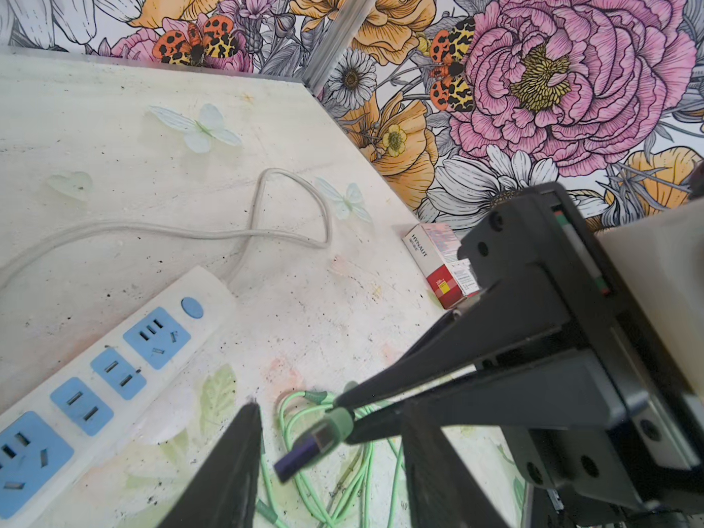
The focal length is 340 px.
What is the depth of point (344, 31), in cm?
76.5
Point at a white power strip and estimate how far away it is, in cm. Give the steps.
Location: (80, 403)
Edges: (43, 383), (102, 451)
Span in pixels = √((102 - 43)² + (451 - 383)²) = 90 px
Actual span ≈ 5.0 cm
Distance = focal length × actual span / span in pixels = 340 × 5.0 / 90 = 18.9 cm
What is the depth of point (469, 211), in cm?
72.5
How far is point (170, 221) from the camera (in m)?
0.349
